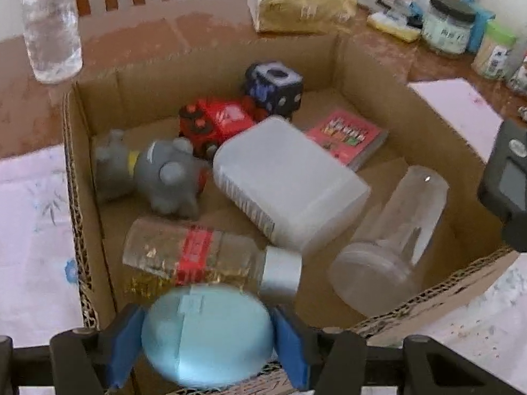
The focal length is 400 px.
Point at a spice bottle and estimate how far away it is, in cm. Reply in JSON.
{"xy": [165, 256], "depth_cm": 19.7}
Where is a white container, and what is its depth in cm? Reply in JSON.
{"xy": [283, 181], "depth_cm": 22.8}
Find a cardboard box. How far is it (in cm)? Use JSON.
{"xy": [138, 99], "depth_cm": 31.5}
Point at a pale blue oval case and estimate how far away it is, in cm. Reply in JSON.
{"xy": [206, 335], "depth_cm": 13.0}
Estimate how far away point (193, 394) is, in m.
0.140
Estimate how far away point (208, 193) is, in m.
0.283
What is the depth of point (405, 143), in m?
0.292
